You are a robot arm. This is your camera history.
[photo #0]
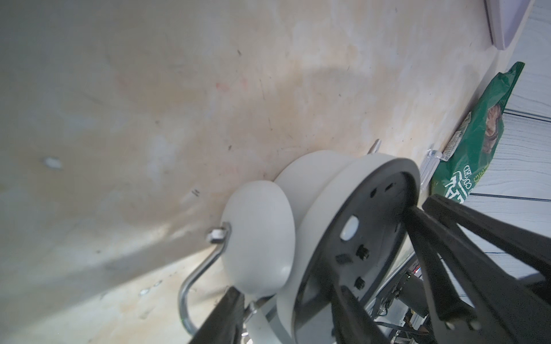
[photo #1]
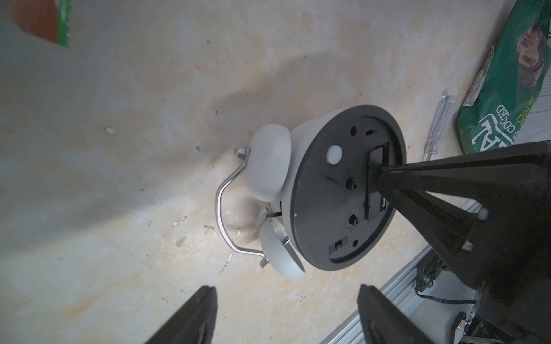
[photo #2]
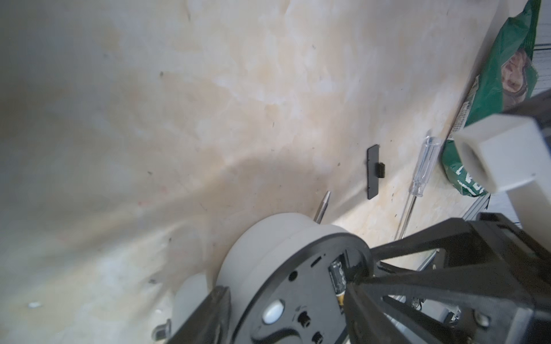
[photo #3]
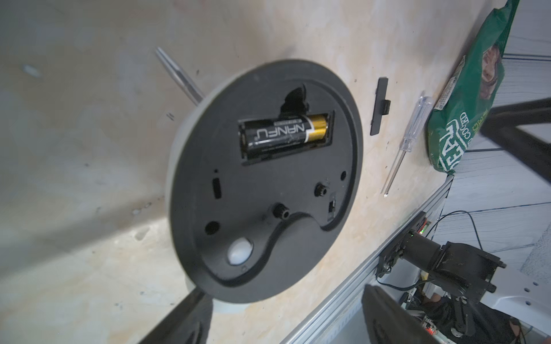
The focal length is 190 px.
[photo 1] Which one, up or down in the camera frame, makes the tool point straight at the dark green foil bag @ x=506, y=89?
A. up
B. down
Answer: A
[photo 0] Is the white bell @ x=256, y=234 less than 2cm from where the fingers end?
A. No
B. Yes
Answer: A
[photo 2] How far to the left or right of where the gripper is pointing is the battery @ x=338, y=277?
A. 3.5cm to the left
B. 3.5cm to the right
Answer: B
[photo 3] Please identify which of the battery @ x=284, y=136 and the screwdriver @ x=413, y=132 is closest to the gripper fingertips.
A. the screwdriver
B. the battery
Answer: B
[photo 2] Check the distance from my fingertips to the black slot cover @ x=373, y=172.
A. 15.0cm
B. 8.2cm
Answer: A
